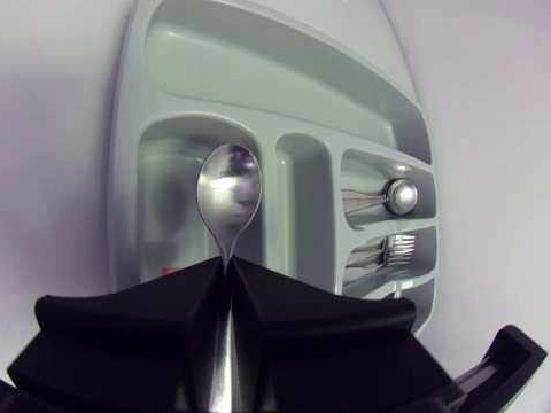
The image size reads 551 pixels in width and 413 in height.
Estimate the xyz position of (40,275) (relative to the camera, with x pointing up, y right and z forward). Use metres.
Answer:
(-0.036, -0.107, 0.082)

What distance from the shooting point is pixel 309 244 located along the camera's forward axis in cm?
16.4

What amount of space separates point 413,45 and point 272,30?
0.57 meters

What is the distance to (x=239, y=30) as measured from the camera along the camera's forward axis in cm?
14.5

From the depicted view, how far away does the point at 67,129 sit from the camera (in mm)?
94

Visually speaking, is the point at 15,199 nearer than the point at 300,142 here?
Yes

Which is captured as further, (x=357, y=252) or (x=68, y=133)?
(x=357, y=252)

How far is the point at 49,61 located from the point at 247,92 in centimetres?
13.2

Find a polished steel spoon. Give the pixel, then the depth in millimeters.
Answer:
(230, 195), 105 millimeters

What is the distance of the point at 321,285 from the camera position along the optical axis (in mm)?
157

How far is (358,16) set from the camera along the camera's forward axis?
358 millimetres

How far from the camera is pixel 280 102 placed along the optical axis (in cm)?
19.2

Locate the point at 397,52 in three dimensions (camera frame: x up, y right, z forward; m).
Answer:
(0.344, 0.301, 0.480)

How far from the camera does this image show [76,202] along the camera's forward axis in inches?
3.84

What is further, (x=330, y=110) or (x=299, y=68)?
(x=330, y=110)

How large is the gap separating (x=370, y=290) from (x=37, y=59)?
0.31 metres

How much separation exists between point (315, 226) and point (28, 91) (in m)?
0.18

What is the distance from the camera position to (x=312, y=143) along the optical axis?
152 millimetres
